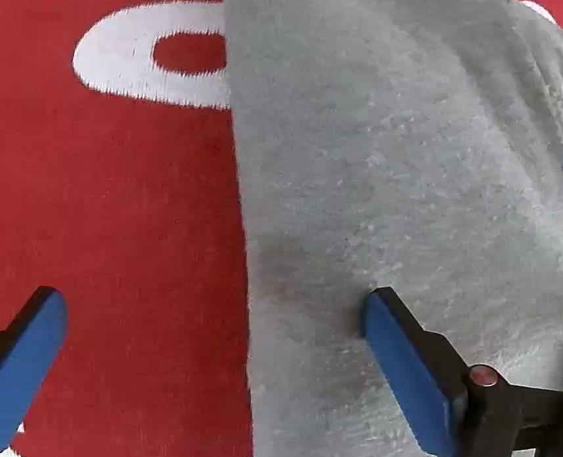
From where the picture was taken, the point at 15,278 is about 15 centimeters away.
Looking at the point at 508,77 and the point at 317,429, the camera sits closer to the point at 317,429.
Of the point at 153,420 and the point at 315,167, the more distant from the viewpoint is the point at 153,420.
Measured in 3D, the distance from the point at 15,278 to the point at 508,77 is 24 centimeters.
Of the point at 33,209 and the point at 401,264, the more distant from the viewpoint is the point at 33,209.
